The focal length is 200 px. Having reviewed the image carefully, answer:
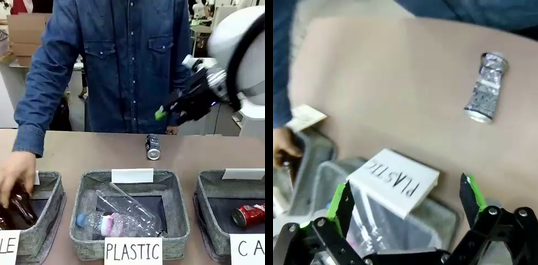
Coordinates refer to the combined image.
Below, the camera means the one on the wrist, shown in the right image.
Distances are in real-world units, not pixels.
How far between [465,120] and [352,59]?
346 millimetres

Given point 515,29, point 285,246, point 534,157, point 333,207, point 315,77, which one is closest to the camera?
point 285,246

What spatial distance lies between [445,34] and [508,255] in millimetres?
443

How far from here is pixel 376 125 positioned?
447 millimetres

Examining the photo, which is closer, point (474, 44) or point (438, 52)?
point (474, 44)

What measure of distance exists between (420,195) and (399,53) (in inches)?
12.27

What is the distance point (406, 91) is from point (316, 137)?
0.859 feet

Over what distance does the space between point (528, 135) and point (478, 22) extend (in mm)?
242

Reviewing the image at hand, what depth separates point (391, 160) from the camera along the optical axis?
1.200 ft

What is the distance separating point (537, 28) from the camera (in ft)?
1.02

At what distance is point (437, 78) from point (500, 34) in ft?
0.51

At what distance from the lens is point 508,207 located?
0.970 feet

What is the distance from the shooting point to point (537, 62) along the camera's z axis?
290 millimetres

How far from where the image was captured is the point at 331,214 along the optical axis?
11.1cm

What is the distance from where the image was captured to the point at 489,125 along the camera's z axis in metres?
0.33

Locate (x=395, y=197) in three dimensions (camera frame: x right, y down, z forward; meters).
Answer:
(-0.015, 0.100, 0.299)

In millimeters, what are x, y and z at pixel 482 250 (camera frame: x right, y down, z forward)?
(38, 57, 81)

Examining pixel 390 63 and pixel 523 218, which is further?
pixel 390 63

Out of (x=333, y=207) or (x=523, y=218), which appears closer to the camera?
(x=523, y=218)

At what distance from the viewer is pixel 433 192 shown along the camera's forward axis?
1.198ft

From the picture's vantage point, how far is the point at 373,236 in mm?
402

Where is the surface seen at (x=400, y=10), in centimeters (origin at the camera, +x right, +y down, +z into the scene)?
(-3.6, -102.4, 148.3)

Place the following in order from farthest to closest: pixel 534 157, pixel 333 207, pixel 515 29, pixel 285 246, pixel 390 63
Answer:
pixel 390 63 → pixel 515 29 → pixel 534 157 → pixel 333 207 → pixel 285 246
